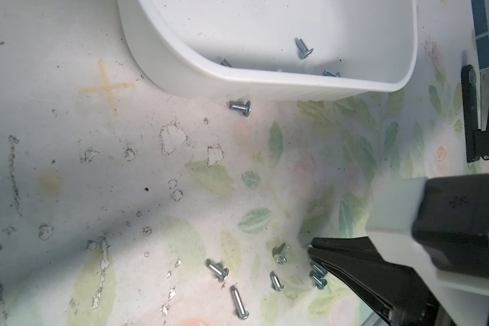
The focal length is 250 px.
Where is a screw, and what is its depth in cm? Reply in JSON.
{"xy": [242, 314], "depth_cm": 20.8}
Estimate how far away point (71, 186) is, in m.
0.151
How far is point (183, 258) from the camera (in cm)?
18.5
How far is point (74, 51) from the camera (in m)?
0.150
